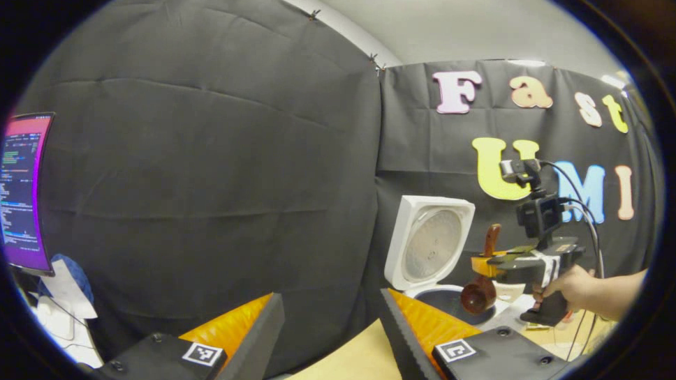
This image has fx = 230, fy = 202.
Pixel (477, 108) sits 0.943 m from the camera.
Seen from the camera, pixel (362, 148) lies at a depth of 1.133 m.
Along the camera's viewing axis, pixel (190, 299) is 0.482 m out.
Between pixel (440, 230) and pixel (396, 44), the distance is 3.196 m.
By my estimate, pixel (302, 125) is 0.817 m from the camera.
